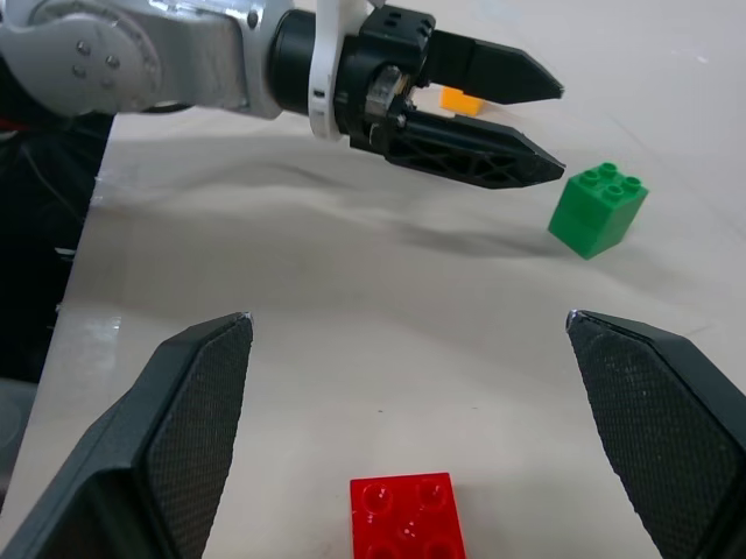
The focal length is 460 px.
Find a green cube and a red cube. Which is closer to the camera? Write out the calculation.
Green cube: pixel (599, 204), depth: about 23.5 cm
Red cube: pixel (405, 517), depth: about 13.3 cm
Compare the depths: 13.3 < 23.5
Closer to the camera: red cube
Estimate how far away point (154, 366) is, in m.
0.07
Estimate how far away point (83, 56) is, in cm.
19.2
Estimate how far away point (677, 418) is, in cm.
6.8
